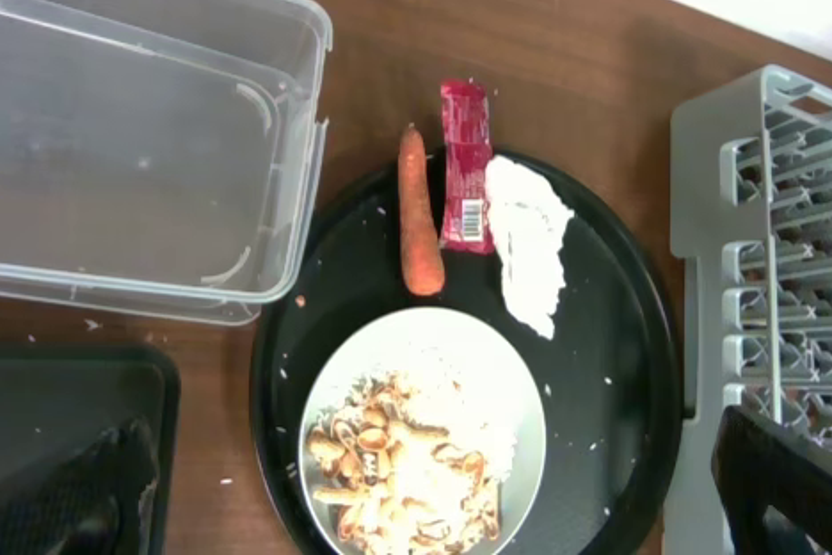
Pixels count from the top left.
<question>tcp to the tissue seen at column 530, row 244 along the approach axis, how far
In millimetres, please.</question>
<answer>355 millimetres</answer>
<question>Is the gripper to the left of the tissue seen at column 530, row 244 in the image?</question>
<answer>Yes</answer>
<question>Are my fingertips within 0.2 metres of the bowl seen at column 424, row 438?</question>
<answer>No</answer>
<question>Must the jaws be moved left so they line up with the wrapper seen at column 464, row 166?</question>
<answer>No</answer>
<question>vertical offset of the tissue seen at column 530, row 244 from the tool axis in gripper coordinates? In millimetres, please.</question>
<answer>143 millimetres down</answer>
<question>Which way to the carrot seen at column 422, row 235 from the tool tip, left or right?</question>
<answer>Left</answer>
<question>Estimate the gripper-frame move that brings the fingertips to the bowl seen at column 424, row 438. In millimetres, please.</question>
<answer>10 millimetres left / 233 millimetres down / 231 millimetres forward</answer>
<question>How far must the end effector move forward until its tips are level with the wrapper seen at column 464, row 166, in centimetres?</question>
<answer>35.6 centimetres</answer>
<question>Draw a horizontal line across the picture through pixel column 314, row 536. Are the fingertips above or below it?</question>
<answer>Above</answer>
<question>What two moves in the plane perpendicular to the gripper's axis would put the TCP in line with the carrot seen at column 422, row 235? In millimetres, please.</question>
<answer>12 millimetres left / 115 millimetres down</answer>
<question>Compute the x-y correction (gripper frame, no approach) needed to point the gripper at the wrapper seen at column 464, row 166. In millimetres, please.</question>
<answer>20 millimetres right / 76 millimetres down</answer>
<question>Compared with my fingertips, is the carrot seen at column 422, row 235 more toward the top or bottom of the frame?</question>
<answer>Top</answer>
